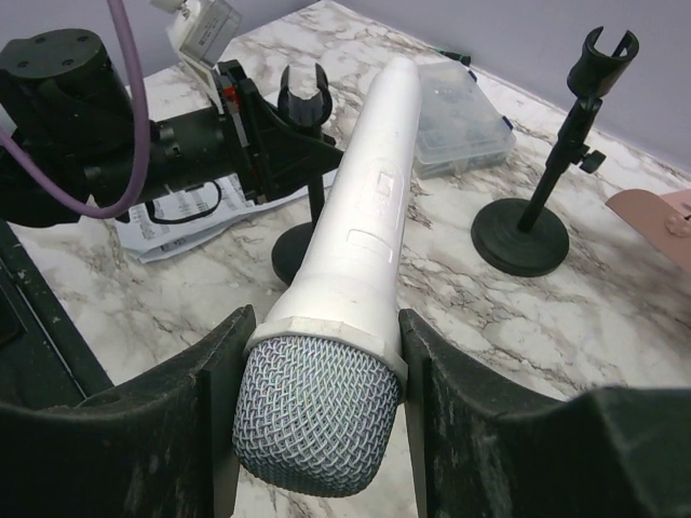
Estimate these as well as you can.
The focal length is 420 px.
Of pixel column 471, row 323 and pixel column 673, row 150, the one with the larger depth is pixel column 673, row 150.
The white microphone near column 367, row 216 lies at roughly 15 centimetres from the camera.
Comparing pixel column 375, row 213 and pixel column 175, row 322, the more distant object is pixel column 175, row 322.
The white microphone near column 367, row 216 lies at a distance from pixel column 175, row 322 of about 36 centimetres.
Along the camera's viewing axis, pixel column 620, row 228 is 52 centimetres out.
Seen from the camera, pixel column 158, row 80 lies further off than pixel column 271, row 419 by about 61 centimetres.
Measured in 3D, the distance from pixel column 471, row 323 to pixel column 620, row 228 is 25 centimetres.
